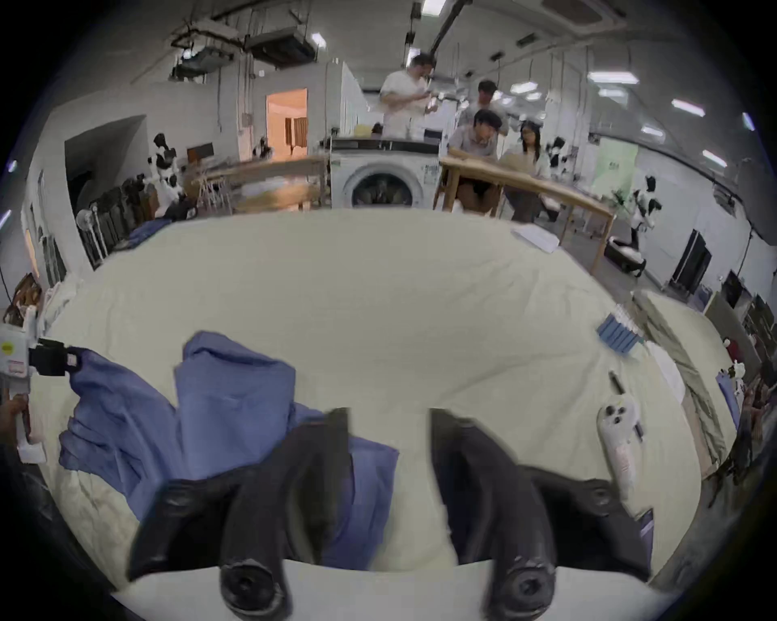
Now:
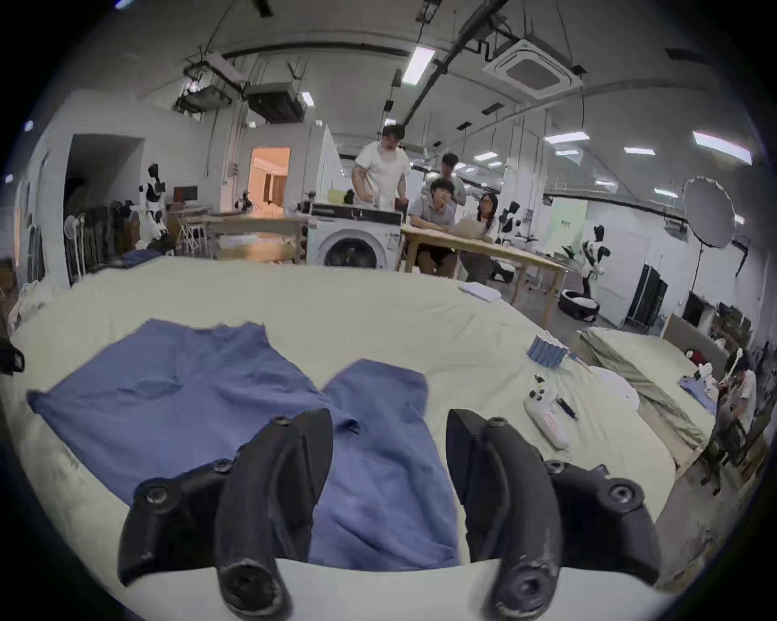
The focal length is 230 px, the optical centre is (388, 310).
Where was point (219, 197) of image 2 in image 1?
[237, 148]
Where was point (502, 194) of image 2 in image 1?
[544, 128]
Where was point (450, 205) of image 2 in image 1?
[491, 137]
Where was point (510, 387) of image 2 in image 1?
[586, 391]
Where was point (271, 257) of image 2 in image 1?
[297, 200]
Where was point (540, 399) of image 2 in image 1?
[619, 422]
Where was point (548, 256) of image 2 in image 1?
[595, 198]
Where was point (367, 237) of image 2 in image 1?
[399, 171]
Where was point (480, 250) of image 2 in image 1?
[527, 186]
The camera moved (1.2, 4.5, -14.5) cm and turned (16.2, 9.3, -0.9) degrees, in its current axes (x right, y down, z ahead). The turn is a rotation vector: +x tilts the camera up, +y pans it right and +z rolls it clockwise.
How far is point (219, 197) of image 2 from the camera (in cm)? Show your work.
In image 1: (237, 148)
Lens distortion: too large to triangulate
Depth: about 420.3 cm
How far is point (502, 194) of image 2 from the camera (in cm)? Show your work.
In image 1: (544, 128)
Lens distortion: too large to triangulate
Depth: about 567.8 cm
